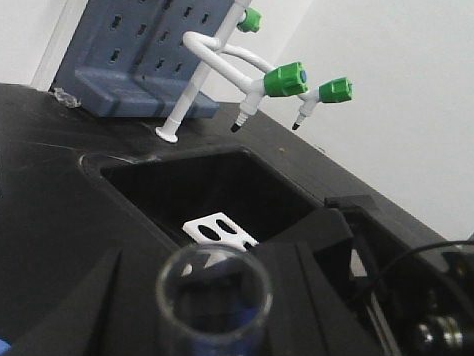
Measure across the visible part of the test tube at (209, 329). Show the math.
Actual span ≈ 1.7 cm
Edges: (161, 329), (263, 329)
Span in pixels = 263 − 161 = 102 px
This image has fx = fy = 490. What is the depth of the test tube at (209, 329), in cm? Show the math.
Distance = focal length × actual span / span in pixels = 490 × 1.7 / 102 = 8.2 cm
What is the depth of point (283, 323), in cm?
8.6
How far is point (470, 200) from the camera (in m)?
1.163
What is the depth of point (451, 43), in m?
1.151
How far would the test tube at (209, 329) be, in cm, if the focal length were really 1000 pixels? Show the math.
Distance = focal length × actual span / span in pixels = 1000 × 1.7 / 102 = 16.7 cm
